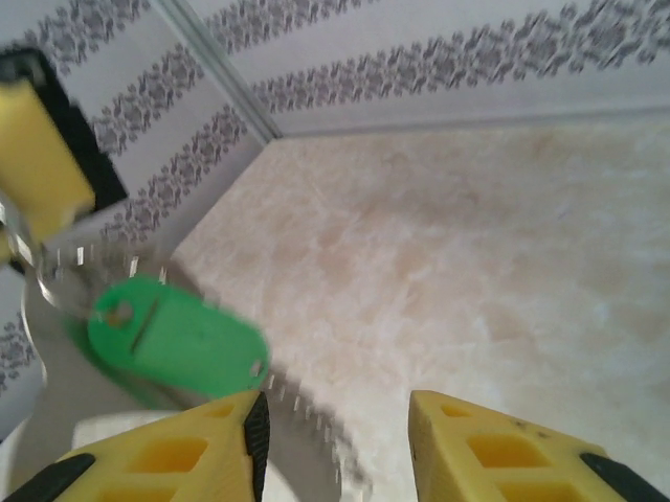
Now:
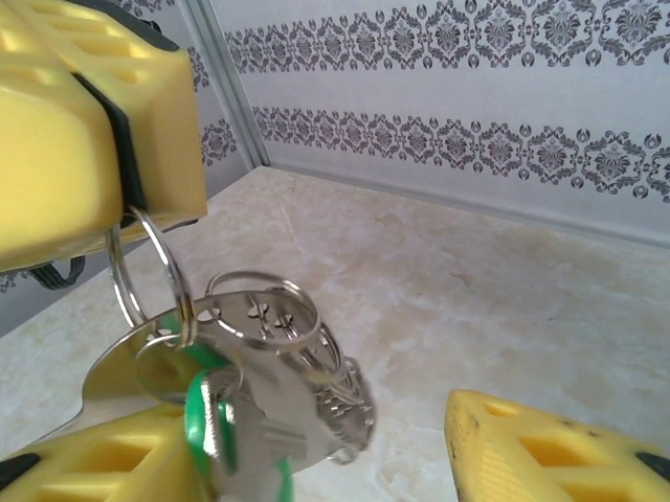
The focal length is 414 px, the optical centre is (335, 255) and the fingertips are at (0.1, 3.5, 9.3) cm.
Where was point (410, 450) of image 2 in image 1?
[434, 367]
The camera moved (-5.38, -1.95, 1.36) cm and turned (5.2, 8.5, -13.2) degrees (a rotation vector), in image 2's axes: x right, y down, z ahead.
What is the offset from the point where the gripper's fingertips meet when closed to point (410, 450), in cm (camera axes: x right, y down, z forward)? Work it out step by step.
Same point in image 1: (434, 367)
Lens distortion: small
With the camera's turn undone = (434, 367) rotated by (-5.2, -8.5, 13.2) degrees = (341, 419)
Shift in x = 341 − 410 = -69 px
Pixels from centre = 341 − 335 = 6 px
Depth = (focal length × move right − pixels from centre × move ahead) ÷ shift = (414 × (-5.38) − 6 × 1.36) ÷ (-69) = (-2227.32 − 8.16) ÷ (-69) = -2235.48 ÷ (-69) = 32.4 cm
Right of the camera ≈ 6.0 cm
Down from the camera ≈ 15.5 cm
Offset = (right, down, depth) − fingertips = (6.0, 15.5, 32.4) − (0.1, 3.5, 9.3) = (5.9, 12.0, 23.1) cm
Between the fingers? no
